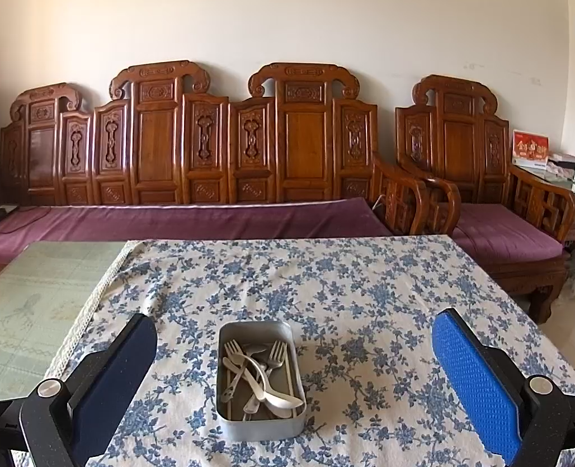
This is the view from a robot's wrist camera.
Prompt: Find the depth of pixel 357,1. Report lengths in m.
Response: around 1.375 m

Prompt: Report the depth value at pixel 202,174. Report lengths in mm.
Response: around 1563 mm

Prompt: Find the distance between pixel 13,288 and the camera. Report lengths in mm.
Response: around 686 mm

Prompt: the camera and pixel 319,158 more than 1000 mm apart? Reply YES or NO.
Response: YES

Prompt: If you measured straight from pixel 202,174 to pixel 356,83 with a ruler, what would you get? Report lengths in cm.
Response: around 84.5 cm

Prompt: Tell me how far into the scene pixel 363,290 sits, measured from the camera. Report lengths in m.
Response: around 0.769 m

